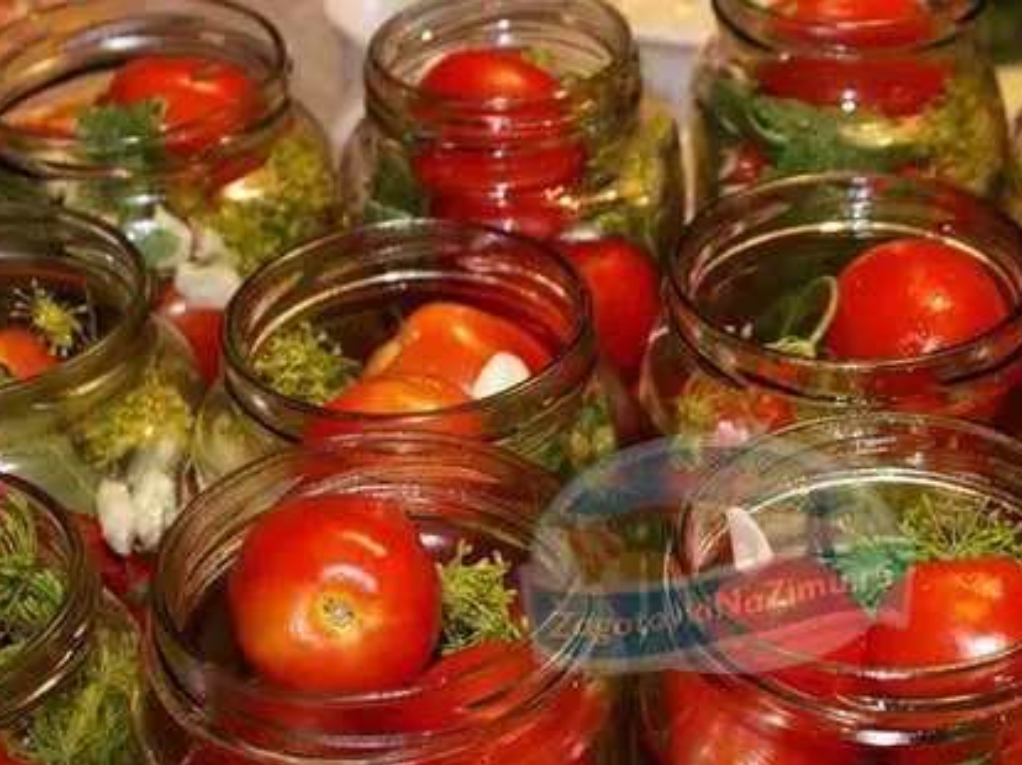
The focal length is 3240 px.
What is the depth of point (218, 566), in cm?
63.9
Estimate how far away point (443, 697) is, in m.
0.597
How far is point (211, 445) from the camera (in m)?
0.710
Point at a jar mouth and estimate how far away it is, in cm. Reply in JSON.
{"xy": [867, 477], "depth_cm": 66.6}
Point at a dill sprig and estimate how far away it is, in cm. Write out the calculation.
Pixel: (477, 600)
Endpoints: (467, 544), (480, 642)
Size in pixels = √((480 − 467)² + (642 − 544)²) = 99 px
Actual size ≈ 2.0 cm
Distance from the camera = focal length × actual size / size in pixels = 3240 × 2.0 / 99 = 65.5 cm
